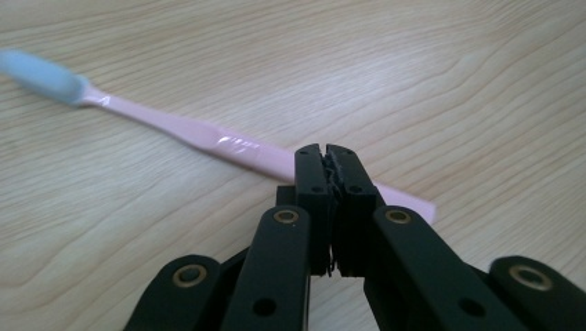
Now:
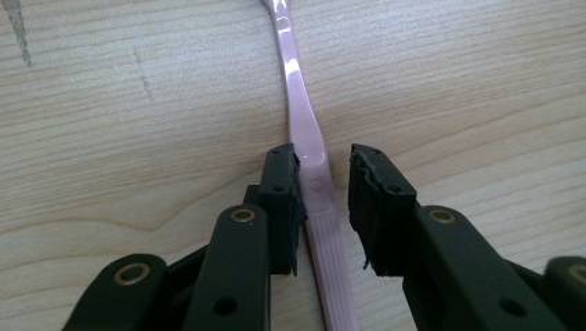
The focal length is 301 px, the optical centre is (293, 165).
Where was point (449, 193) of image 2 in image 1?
hidden
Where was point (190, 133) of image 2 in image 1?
[58, 182]
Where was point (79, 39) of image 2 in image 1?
out of view
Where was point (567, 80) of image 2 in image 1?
[373, 86]
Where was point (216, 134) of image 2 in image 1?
[83, 179]
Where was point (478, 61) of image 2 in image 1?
[299, 83]
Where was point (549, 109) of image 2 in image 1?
[368, 109]
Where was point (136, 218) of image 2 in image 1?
[4, 274]
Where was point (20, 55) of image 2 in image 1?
out of view
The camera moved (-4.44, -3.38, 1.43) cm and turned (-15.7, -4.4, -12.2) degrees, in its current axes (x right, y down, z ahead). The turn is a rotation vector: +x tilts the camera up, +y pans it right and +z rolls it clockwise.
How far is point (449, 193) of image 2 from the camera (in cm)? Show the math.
Same point in image 1: hidden, so can't triangulate
Estimated depth ≈ 11.9 cm
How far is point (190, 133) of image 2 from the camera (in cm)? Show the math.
Same point in image 1: (58, 182)
Lens distortion: small
With the camera's turn undone = (58, 182) rotated by (15.7, 4.4, 12.2) degrees = (94, 53)
Shift in x = 94 − 190 = -96 px
Pixels from centre = 94 − 293 = -199 px
Depth = (focal length × move right − pixels from centre × move ahead) ÷ shift = (301 × (-4.44) − (-199) × 1.43) ÷ (-96) = (-1336.44 − (-284.57)) ÷ (-96) = -1051.87 ÷ (-96) = 11.0 cm
